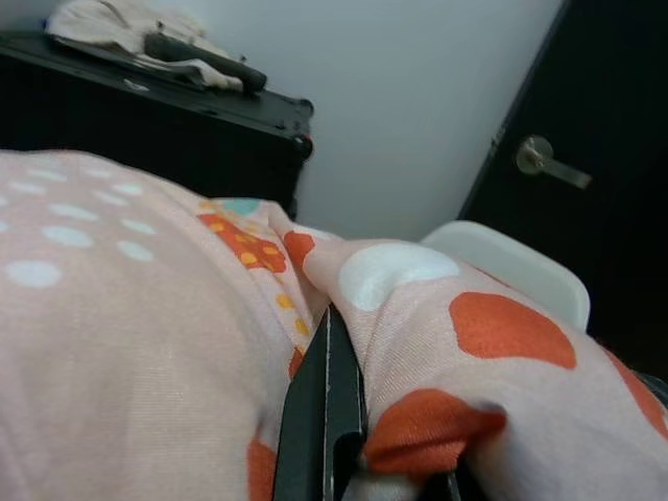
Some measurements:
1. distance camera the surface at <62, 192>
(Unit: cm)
about 9.5 centimeters
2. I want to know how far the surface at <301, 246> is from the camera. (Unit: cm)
about 13.6 centimeters
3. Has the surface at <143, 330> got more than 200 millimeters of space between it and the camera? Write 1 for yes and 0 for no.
0
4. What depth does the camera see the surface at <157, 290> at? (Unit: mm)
about 78 millimeters
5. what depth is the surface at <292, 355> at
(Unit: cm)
about 9.7 centimeters
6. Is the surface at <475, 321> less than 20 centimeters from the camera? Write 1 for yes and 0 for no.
1
